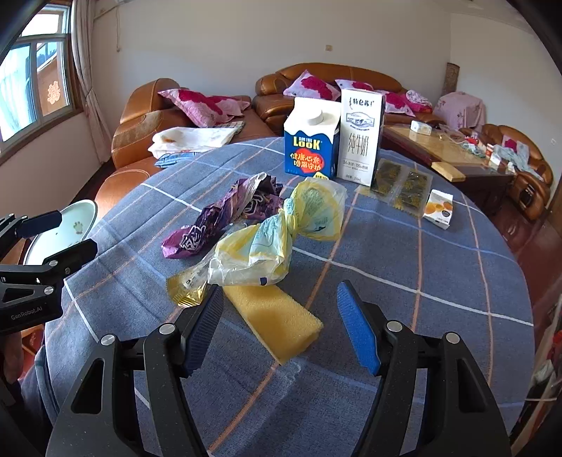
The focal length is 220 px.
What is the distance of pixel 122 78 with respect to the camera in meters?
1.53

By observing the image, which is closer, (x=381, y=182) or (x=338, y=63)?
(x=381, y=182)

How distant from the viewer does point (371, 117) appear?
222 mm

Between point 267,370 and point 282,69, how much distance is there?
2.64 meters

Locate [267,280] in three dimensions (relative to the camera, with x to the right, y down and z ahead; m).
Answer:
(-0.006, 0.029, 0.127)

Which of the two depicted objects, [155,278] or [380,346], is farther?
[155,278]

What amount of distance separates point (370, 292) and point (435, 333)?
70 mm

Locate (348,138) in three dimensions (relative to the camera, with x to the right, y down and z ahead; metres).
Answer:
(0.093, -0.122, 0.257)

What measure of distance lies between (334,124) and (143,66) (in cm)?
268.9

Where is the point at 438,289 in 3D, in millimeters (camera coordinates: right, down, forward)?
(148, 54, 154)

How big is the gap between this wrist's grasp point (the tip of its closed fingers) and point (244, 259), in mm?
29

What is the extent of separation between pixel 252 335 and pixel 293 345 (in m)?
0.04

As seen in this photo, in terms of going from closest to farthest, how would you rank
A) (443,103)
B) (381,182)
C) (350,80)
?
(381,182) < (350,80) < (443,103)

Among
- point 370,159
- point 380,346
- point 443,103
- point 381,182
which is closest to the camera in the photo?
point 380,346

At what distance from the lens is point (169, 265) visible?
189 mm

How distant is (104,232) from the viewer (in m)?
0.21

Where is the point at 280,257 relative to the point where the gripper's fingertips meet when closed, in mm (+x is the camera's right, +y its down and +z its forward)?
(0, -20, 1)

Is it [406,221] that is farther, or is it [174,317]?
[406,221]

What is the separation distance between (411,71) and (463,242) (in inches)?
144.55

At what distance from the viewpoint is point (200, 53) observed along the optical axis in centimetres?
170.1

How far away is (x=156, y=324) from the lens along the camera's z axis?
0.469 ft

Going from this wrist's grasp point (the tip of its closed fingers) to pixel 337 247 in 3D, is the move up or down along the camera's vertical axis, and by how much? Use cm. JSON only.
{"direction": "up", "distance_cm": 2.1}

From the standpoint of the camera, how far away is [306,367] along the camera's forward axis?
122 millimetres

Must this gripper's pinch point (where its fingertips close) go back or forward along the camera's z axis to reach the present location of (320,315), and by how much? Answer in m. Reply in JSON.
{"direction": "forward", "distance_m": 0.022}

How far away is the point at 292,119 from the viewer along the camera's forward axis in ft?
0.87

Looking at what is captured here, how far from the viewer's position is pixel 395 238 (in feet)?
0.68

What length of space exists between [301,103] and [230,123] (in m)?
1.30
